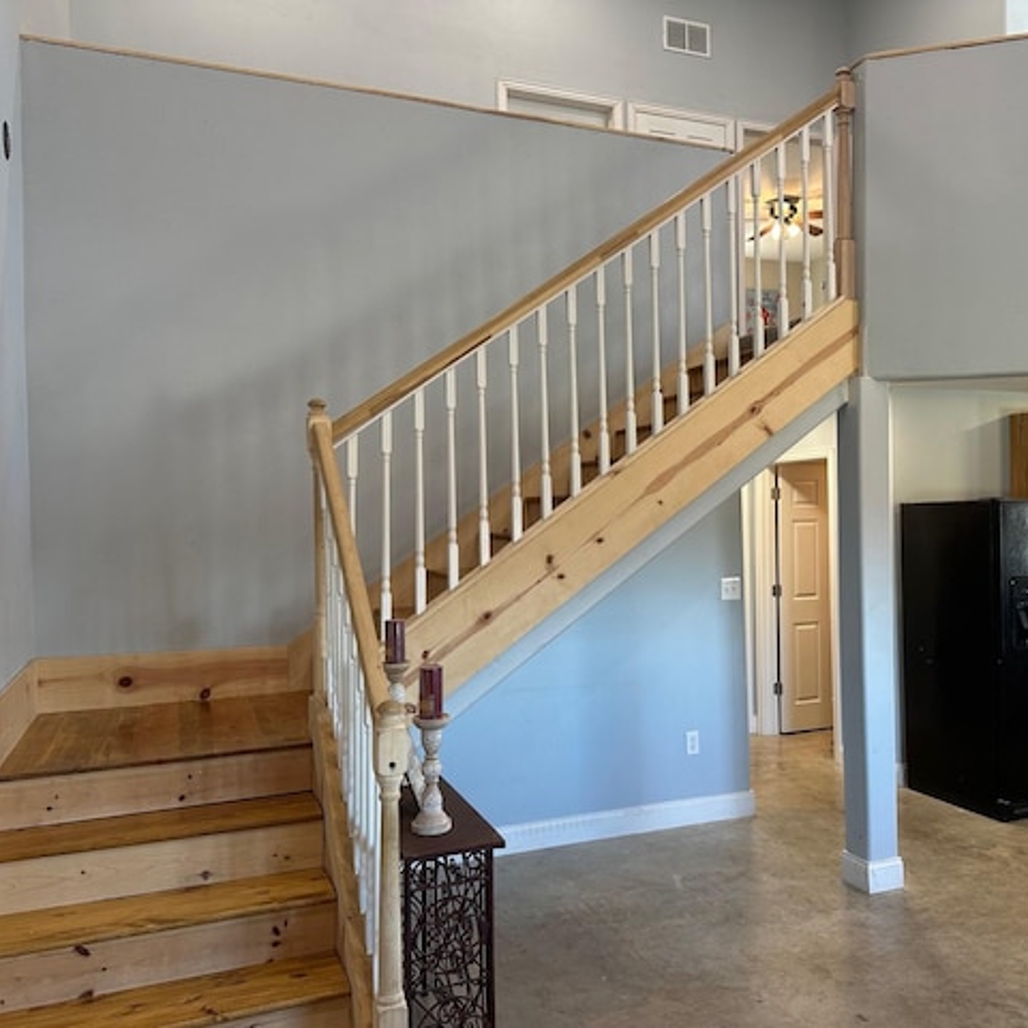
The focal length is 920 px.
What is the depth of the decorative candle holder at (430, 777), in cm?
240.4
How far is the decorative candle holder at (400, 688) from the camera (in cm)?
234.0
